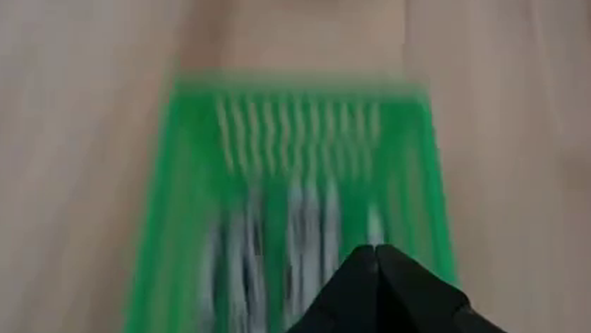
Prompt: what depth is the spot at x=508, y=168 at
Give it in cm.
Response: 24.5cm

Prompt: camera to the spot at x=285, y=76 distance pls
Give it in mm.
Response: 276mm

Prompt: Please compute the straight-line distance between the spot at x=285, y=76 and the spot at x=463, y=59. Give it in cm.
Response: 11.4cm

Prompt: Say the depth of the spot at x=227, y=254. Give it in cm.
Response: 21.3cm

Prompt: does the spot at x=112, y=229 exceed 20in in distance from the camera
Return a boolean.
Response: False

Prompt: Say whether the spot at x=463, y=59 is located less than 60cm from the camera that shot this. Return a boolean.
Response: True

